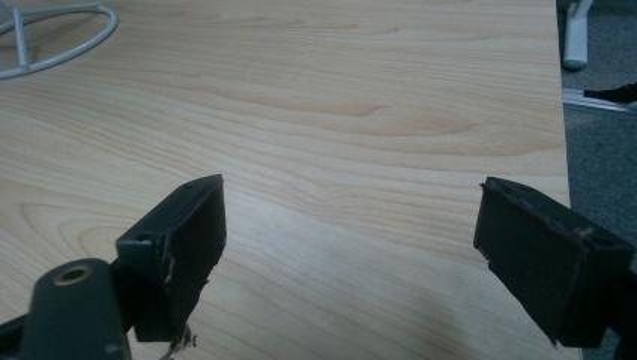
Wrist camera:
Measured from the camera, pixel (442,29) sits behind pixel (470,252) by 12 centimeters.
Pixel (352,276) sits 12 centimeters from the camera.
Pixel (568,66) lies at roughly 118 centimeters from the camera.
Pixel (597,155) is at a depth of 91 centimeters.
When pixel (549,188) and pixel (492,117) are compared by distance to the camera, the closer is pixel (549,188).
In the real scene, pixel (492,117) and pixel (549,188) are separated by 5 centimeters, point to point.
